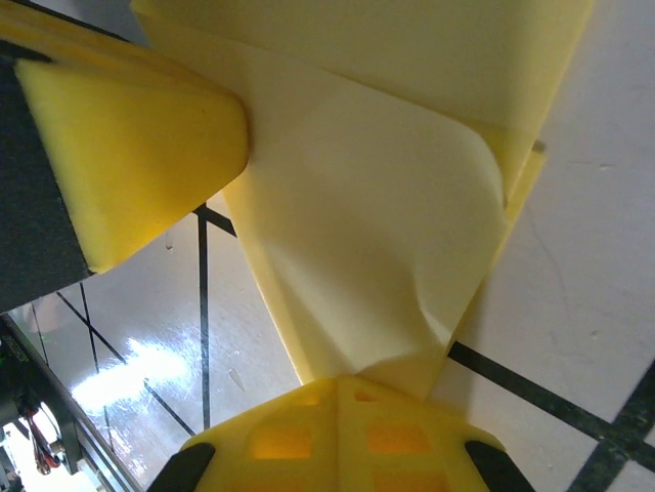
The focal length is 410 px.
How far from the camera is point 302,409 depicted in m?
0.075

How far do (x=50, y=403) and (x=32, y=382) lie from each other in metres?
0.037

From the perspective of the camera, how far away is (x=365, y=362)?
8.6 cm

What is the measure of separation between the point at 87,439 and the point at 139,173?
30.5cm

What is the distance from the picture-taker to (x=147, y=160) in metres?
0.070

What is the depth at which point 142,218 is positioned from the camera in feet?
0.240

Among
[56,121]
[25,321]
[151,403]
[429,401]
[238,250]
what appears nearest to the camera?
[56,121]

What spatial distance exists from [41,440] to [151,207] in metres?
0.363

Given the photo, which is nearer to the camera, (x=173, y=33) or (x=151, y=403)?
(x=173, y=33)

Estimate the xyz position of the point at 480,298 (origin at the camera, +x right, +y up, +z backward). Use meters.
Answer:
(0.025, -0.008, -0.066)

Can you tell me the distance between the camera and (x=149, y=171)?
0.071m

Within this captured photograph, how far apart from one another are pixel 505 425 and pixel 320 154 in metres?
0.059

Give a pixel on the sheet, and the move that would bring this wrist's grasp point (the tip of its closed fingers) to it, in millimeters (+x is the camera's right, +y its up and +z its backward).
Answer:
(358,257), offset (4, 33, 14)

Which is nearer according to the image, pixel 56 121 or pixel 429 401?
pixel 56 121

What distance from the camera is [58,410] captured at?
0.303m

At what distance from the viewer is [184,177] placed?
0.078 meters

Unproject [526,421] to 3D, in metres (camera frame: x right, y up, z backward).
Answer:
(0.033, -0.029, -0.067)

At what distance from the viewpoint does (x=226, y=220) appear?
0.104 m
